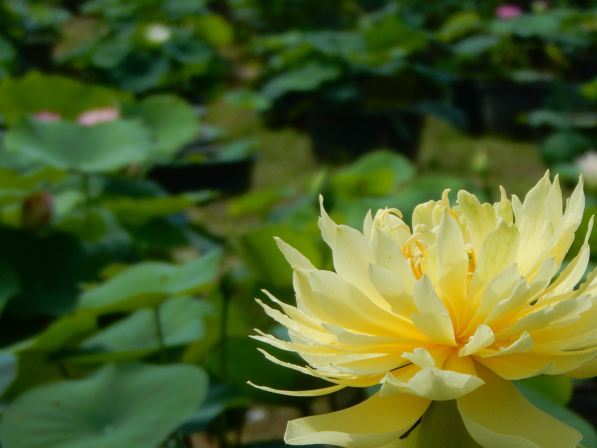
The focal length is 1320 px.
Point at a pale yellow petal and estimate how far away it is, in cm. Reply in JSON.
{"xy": [359, 423], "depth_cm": 60.8}
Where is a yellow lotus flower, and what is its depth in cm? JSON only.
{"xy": [454, 339], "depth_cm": 60.9}
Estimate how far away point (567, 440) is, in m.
0.585
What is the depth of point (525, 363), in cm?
61.2
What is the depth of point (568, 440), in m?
0.585
